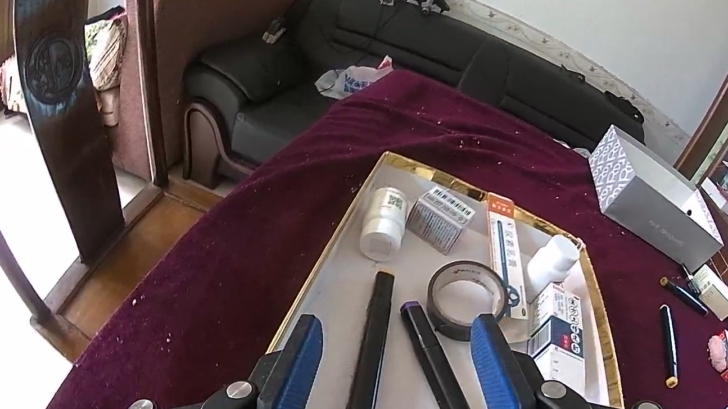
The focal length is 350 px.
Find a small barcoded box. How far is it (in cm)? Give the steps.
Pixel: (443, 216)
Edge pixels: (416, 201), (461, 234)
Apparent size = √((461 - 416)² + (234 - 201)²) = 56 px
Actual size ≈ 4.5 cm
Distance = focal length × actual size / apparent size = 350 × 4.5 / 56 = 28.1 cm
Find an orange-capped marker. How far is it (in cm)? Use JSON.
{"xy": [367, 373], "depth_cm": 18.0}
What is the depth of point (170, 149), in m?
1.124
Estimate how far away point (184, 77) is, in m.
0.985
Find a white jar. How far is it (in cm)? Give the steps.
Pixel: (384, 225)
Edge pixels: (362, 220), (405, 228)
Apparent size = √((405 - 362)² + (228 - 220)²) = 44 px
Actual size ≈ 3.3 cm
Distance = focal length × actual size / apparent size = 350 × 3.3 / 44 = 26.2 cm
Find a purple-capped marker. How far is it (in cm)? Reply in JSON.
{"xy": [451, 401], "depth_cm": 18.5}
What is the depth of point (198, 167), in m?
1.223
